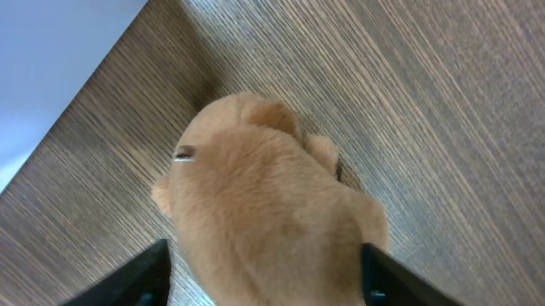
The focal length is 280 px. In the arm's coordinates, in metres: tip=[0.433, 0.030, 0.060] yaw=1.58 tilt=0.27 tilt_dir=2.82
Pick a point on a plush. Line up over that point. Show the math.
Plush: at (275, 224)
Where the gripper would land: (269, 253)
Gap right in the image ≈ 0.001 m
Gap up in the image ≈ 0.015 m
Image right, in the arm's axes = (cos(yaw), sin(yaw)) = (cos(1.58), sin(1.58)) = (-0.009, 1.000)
Image up, in the arm's axes = (-sin(yaw), cos(yaw)) = (-1.000, -0.009)
Move = gap right × image right + gap up × image up = 0.001 × (-0.009, 1.000) + 0.015 × (-1.000, -0.009) = (-0.015, 0.001) m
Goal = tip + move = (0.433, 0.030) + (-0.015, 0.001) = (0.418, 0.031) m
Distance to move = √((-0.015)² + 0.001²) = 0.015 m
Lined up to begin with (within 0.02 m)? 0.015 < 0.02, so yes
